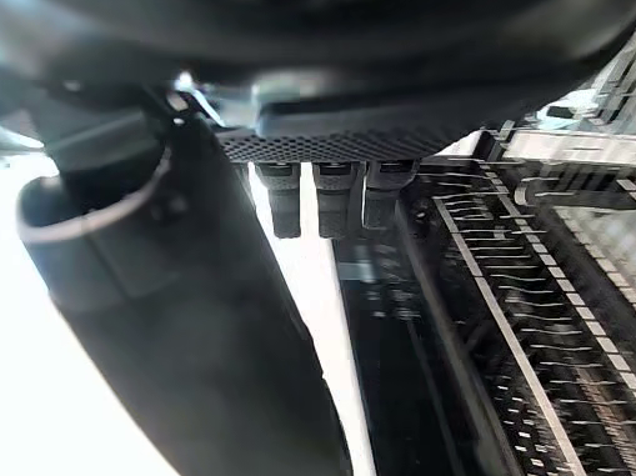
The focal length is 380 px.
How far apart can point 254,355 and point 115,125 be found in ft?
0.12

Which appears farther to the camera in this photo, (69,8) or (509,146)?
(509,146)

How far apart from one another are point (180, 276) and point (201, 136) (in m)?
0.02

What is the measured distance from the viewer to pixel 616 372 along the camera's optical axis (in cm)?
38.1

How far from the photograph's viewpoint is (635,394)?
364mm

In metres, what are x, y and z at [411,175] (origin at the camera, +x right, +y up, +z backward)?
(0.032, 0.021, -0.135)

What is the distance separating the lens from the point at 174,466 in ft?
0.21

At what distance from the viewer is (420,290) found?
425mm

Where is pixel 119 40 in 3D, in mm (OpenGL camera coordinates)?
(-22, 22, -43)

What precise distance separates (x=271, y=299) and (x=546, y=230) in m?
0.57

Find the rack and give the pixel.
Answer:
(526, 346)

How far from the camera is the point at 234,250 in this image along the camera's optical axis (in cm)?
5.6

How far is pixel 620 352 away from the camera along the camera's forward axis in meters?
0.40

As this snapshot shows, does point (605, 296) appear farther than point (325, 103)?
Yes

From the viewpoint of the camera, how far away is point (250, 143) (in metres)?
0.09

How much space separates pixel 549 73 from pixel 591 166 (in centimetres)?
74.0

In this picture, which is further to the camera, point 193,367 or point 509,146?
point 509,146

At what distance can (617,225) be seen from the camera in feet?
1.81
